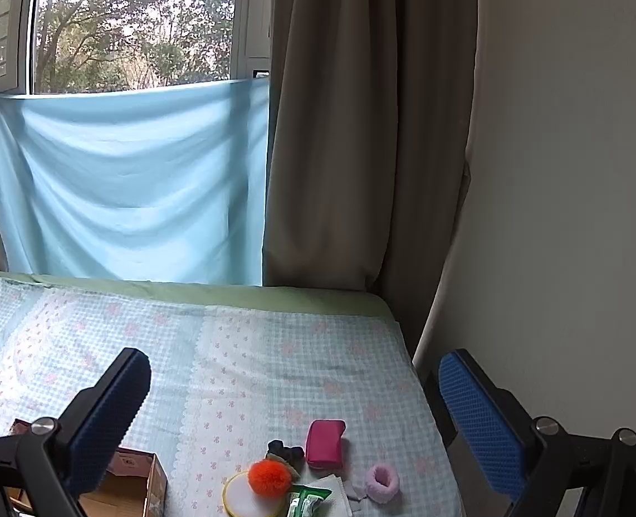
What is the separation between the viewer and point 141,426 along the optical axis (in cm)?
58.6

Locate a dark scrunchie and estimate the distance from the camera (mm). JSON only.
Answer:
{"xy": [285, 450], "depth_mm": 562}

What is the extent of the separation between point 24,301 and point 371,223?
1159mm

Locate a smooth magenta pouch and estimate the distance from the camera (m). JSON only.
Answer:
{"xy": [326, 442], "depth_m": 0.575}

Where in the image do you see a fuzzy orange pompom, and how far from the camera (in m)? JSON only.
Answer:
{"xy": [270, 478], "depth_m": 0.473}

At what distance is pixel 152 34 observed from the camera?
88.1cm

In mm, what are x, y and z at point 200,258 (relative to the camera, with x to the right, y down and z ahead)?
(-449, -1, 1255)

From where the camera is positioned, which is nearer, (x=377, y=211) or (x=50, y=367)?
(x=50, y=367)

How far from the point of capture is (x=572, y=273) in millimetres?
502

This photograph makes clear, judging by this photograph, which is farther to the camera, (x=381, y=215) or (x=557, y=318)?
(x=381, y=215)

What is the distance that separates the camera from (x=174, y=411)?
63.6 cm

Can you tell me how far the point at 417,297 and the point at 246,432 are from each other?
690 mm

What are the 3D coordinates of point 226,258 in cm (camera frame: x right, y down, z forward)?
(-34.6, 0.1, 127.3)

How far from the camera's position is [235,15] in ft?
2.866

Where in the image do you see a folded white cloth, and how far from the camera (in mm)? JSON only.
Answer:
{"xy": [339, 501], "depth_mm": 492}

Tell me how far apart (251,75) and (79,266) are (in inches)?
41.14

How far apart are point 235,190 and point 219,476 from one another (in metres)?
0.903

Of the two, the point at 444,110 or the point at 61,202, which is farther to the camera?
the point at 61,202

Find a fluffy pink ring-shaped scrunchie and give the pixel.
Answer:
(382, 482)

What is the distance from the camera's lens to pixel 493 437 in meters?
0.076

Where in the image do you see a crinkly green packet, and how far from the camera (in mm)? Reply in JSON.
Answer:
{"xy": [303, 515], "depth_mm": 441}

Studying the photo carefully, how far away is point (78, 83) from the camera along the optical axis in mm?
900

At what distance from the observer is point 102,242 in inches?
45.77
